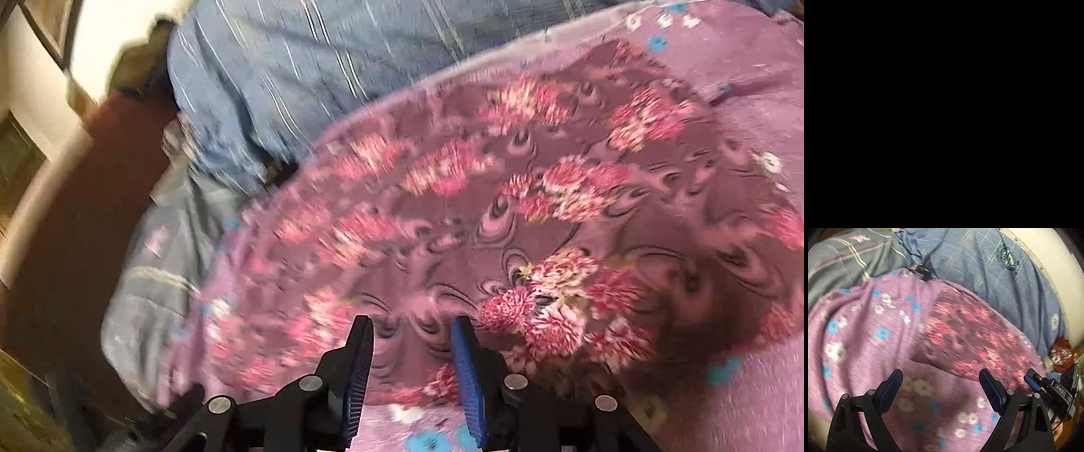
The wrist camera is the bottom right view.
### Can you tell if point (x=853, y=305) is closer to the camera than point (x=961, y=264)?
yes

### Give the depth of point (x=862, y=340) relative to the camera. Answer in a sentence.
The distance between the lens and point (x=862, y=340) is 12.5 centimeters.

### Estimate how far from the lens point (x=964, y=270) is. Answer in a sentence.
The image puts point (x=964, y=270) at a depth of 35.7 centimeters.

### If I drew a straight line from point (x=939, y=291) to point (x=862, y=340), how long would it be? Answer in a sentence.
The direct distance between point (x=939, y=291) and point (x=862, y=340) works out to 24.8 centimeters.

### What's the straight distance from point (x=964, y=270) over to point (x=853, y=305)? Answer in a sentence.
Measured point to point, point (x=964, y=270) and point (x=853, y=305) are 40.5 centimeters apart.

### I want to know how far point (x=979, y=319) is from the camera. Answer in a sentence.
Measured from the camera, point (x=979, y=319) is 29.0 centimeters away.

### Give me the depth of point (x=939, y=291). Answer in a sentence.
From the lens, point (x=939, y=291) is about 29.4 centimeters away.

